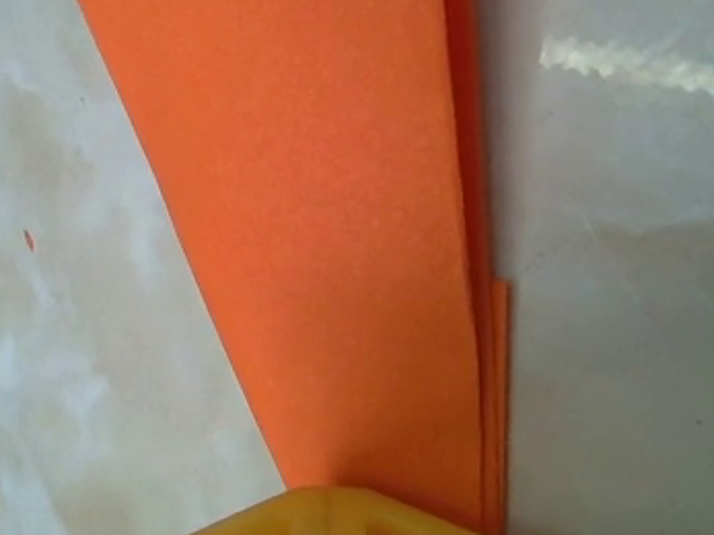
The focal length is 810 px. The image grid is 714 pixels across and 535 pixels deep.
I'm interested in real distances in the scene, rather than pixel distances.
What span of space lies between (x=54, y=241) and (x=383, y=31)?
0.080 metres

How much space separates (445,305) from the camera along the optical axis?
0.078 metres

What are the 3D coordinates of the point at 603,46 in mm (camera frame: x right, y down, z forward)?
(21, -19, 69)

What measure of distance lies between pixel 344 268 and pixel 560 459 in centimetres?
2.8

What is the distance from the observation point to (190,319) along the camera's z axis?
0.367ft

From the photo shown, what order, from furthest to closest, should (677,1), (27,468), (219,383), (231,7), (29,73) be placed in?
(27,468) → (29,73) → (219,383) → (231,7) → (677,1)

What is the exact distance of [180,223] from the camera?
10.2 cm

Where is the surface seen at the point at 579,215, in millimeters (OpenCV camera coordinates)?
(20, -5, 73)

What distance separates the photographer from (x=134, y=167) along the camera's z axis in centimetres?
11.5

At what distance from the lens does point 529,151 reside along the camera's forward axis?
0.075 metres

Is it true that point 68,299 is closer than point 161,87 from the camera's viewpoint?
No

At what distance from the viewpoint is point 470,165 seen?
7.6cm

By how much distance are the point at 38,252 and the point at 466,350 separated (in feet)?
0.290

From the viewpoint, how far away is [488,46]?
2.98 inches

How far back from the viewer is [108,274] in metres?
0.124

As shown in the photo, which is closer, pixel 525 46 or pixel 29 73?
pixel 525 46

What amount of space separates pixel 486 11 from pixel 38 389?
108mm

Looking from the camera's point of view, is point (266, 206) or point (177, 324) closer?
point (266, 206)

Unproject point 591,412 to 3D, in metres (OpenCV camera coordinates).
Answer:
(0.021, 0.013, 0.075)

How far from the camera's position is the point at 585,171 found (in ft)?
0.235

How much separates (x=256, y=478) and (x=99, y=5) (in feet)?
0.212

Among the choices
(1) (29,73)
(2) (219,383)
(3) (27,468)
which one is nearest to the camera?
(2) (219,383)
